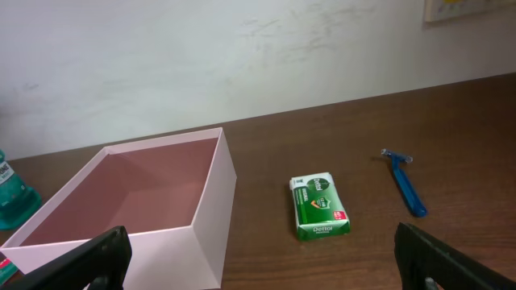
Centering the tool tip on the green Dettol soap bar at <321, 217> calls for a sideways translation of 71 mm to the right.
The blue razor at <414, 204> is at a depth of 300 mm.
For the fingertips to be even with the green Dettol soap bar at <321, 217>, the arm must advance 157 mm.
For the fingers to line up with the blue razor at <414, 204>, the hand should shift 183 mm to the right.
